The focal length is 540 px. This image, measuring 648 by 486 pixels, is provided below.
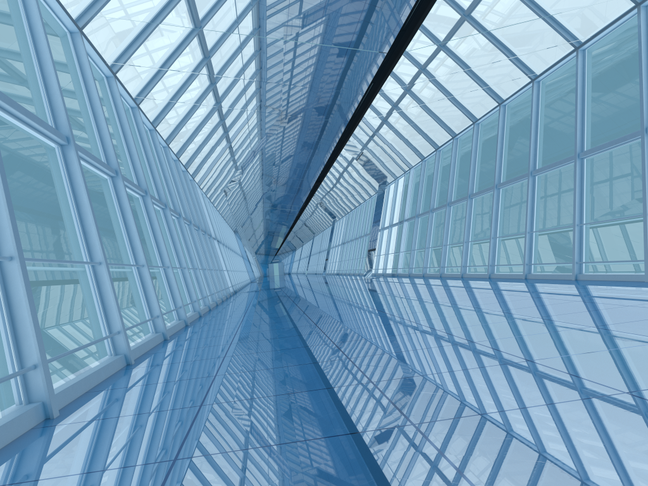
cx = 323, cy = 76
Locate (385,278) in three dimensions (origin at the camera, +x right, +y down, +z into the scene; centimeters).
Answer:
(239, 792, 2093)

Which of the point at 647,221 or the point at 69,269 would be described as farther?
the point at 69,269

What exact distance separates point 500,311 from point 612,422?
170 inches

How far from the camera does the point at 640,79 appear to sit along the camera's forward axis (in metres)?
9.00

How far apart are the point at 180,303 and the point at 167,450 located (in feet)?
23.3

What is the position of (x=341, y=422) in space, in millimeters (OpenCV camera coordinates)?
(80, 1599, 2474)

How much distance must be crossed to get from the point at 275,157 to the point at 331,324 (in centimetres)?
931

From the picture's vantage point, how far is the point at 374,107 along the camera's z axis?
10.8 meters

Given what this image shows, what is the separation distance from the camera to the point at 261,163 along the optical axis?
16.9 meters

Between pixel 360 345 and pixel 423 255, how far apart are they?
32.0 metres

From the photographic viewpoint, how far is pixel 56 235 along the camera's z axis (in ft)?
77.4

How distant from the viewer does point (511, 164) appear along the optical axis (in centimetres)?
3543

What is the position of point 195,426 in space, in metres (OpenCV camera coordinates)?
(-0.64, 1.75, 2.67)

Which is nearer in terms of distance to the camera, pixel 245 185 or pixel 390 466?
pixel 390 466

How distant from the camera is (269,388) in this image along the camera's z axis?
11.0 feet

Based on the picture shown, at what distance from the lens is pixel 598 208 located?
118ft

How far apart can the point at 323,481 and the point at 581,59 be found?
11.0 metres

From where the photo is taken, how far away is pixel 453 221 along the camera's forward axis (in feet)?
110

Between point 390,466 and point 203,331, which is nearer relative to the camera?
point 390,466

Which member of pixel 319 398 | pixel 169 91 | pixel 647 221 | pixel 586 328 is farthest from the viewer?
pixel 169 91

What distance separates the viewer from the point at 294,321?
7.50m

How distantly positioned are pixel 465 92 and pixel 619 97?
35.5 m

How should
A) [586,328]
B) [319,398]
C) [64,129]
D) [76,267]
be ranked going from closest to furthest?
1. [319,398]
2. [586,328]
3. [64,129]
4. [76,267]
